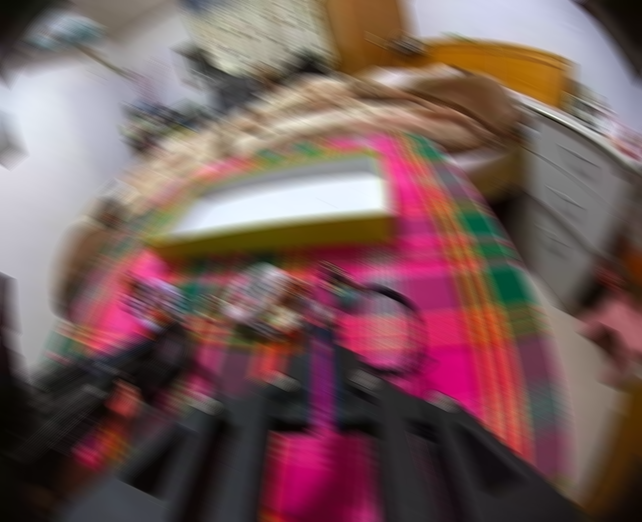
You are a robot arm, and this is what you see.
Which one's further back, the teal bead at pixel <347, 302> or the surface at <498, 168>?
The surface at <498, 168>.
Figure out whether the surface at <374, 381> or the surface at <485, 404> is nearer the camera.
The surface at <374, 381>.
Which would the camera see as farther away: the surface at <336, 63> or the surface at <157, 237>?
The surface at <336, 63>.
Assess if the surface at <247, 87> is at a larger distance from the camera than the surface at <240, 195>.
Yes.
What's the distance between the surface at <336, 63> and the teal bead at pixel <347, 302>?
267.0cm.
